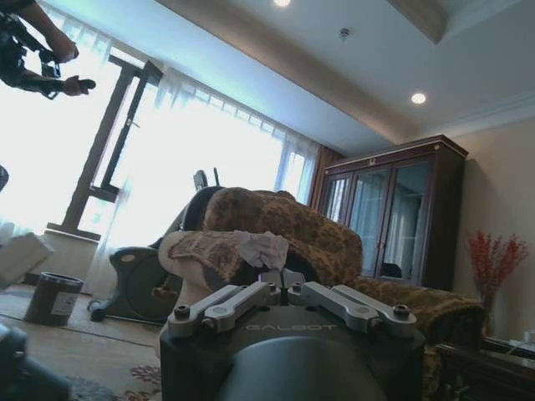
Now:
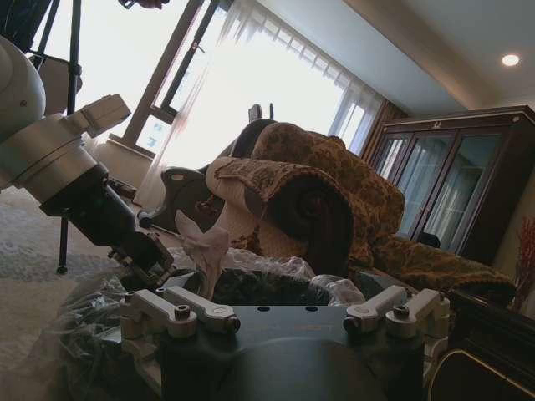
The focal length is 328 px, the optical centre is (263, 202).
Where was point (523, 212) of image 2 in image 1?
[466, 228]
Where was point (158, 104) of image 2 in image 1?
[97, 184]
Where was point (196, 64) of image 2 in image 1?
[133, 140]
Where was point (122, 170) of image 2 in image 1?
[65, 260]
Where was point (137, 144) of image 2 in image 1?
[79, 228]
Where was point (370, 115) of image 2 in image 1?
[310, 161]
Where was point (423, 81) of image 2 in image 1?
[350, 124]
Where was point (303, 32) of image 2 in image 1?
[233, 96]
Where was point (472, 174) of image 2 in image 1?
[413, 200]
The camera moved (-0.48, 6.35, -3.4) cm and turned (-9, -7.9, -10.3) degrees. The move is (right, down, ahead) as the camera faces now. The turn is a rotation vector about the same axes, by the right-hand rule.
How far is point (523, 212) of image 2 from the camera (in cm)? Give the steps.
Same point in image 1: (466, 228)
Lens distortion: small
Corrected for the turn = (466, 228) rotated by (9, 7.9, 10.3) degrees = (528, 220)
Shift in y = 220 − 212 = 8 px, too small to triangulate
Depth ≈ 258.4 cm
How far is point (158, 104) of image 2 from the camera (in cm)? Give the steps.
Same point in image 1: (97, 184)
Lens distortion: small
Corrected for the turn = (97, 184) rotated by (9, 7.9, 10.3) degrees = (157, 109)
Shift in y = 109 − 104 = 5 px, too small to triangulate
Depth ≈ 318.5 cm
